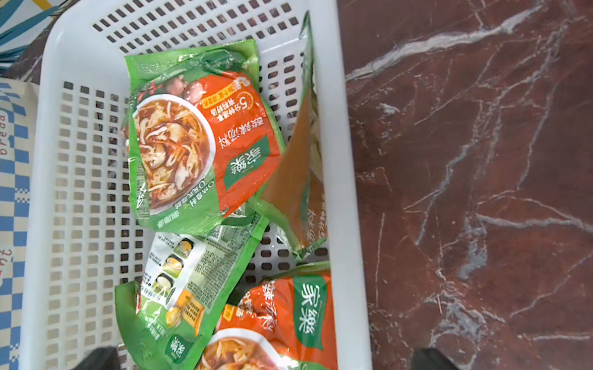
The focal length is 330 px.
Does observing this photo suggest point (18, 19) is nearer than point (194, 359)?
No

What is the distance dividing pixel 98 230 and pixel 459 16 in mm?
327

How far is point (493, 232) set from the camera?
22.0 centimetres

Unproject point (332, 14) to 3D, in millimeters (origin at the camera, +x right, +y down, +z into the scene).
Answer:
(16, -76, 160)

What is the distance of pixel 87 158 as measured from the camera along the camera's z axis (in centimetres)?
28.4

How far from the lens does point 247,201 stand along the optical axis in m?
0.26

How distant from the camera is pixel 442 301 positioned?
0.23 metres

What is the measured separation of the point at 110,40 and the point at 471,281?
333 mm

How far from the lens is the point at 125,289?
285 mm

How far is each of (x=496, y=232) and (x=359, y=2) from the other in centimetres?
18.6

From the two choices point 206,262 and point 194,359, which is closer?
point 194,359

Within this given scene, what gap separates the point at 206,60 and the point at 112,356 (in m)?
0.24

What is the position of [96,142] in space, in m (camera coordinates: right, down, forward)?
(-0.187, -0.037, 0.293)

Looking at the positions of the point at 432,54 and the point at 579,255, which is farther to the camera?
the point at 432,54

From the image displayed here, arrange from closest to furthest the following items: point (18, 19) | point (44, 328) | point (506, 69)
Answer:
1. point (506, 69)
2. point (44, 328)
3. point (18, 19)

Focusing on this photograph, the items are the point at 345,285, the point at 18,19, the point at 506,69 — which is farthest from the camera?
the point at 18,19

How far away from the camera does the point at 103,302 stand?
28.2cm

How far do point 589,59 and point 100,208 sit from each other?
14.39 inches

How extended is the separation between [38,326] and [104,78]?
0.21m

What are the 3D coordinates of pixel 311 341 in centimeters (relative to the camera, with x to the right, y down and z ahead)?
(0.7, 9.0, 21.2)

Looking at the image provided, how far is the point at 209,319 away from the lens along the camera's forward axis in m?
0.25

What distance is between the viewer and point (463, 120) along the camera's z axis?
23.3cm

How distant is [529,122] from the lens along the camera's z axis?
218 millimetres
